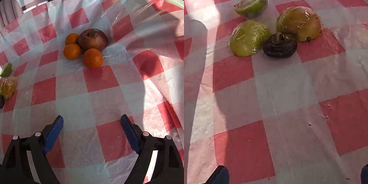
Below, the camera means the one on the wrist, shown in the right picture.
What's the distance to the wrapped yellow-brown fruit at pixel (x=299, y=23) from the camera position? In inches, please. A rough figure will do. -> Around 8 inches.
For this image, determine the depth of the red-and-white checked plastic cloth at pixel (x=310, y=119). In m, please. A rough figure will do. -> 0.15 metres, roughly.
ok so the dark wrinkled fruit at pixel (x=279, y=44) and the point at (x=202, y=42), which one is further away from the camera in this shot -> The point at (x=202, y=42).
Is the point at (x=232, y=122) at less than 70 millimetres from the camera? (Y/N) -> N.
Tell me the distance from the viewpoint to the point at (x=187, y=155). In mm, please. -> I'd say 158 millimetres.
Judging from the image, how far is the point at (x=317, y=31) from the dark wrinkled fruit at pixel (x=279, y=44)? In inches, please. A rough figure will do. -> It comes to 2 inches.
